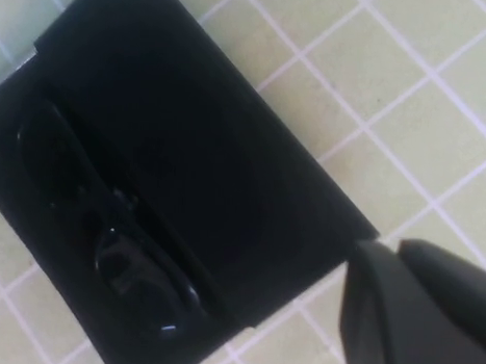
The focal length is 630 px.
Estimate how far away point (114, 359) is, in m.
0.289
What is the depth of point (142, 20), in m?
0.296
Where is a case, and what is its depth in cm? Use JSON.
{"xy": [240, 153], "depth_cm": 28.0}
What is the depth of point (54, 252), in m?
0.299
